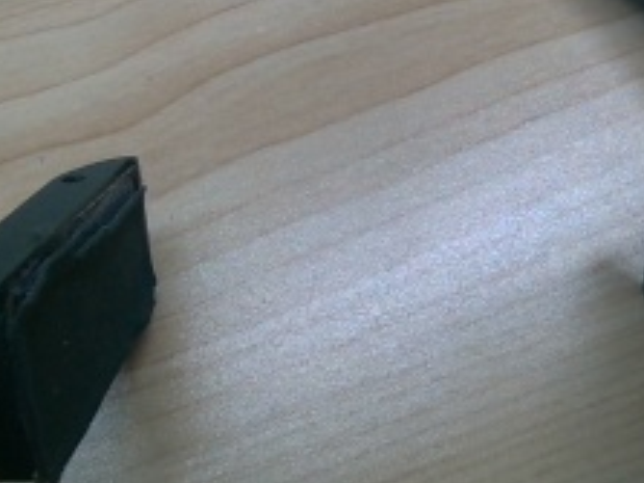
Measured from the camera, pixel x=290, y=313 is 10 centimetres away.
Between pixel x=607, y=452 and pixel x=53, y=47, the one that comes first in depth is pixel x=607, y=452.
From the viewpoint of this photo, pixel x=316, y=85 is 12 centimetres away.
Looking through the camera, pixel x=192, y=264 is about 11 centimetres away.
